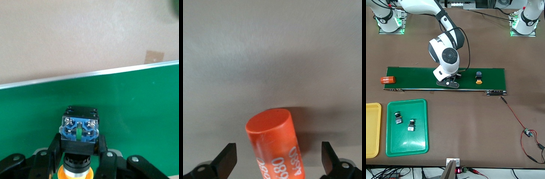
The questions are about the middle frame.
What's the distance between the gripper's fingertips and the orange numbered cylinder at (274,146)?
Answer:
3.8 cm
